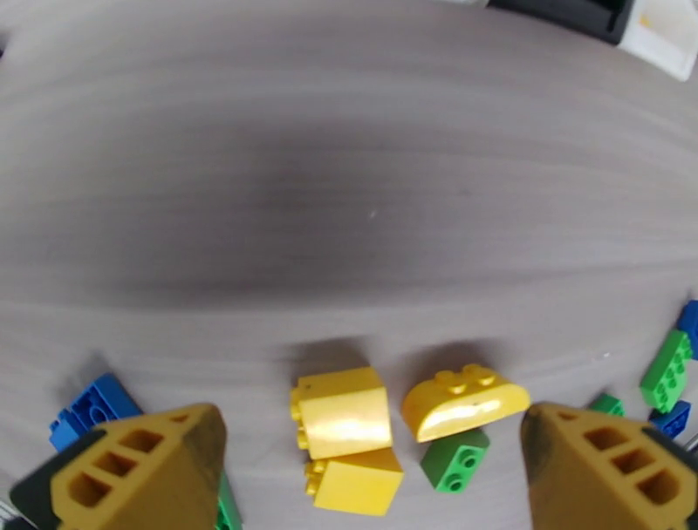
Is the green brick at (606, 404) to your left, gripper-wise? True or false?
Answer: false
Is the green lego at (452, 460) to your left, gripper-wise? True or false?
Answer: false
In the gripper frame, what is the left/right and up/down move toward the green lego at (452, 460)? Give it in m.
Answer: It's 0.042 m right and 0.086 m down in the gripper's frame.
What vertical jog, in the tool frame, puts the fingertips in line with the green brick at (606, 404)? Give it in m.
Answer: Move 0.106 m down.
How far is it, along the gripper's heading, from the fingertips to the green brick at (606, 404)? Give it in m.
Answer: About 0.069 m, forward only.
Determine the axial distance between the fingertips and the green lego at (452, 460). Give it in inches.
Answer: Close to 1.4 in.
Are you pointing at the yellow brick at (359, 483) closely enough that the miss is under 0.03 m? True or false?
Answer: false
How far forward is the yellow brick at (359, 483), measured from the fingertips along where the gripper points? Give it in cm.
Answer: 2.3 cm forward.
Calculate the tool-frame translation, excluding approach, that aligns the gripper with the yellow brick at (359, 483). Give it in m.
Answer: Move 0.006 m left and 0.083 m down.
